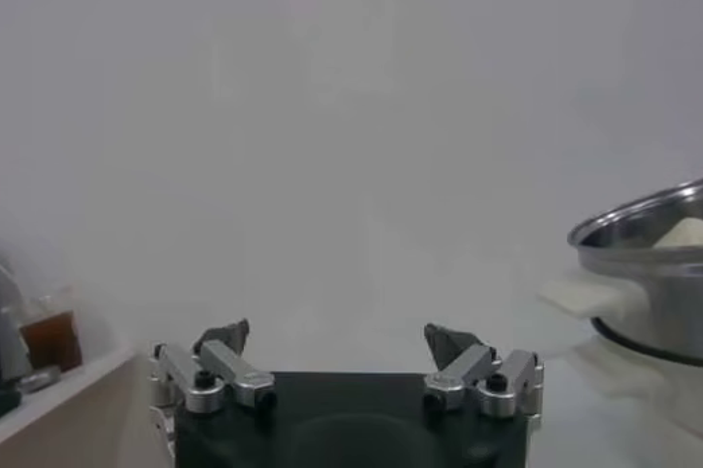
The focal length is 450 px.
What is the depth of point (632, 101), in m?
0.618
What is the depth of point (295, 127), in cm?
66.9
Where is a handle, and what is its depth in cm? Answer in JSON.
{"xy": [590, 295], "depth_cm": 29.9}
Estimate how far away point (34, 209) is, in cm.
72.9
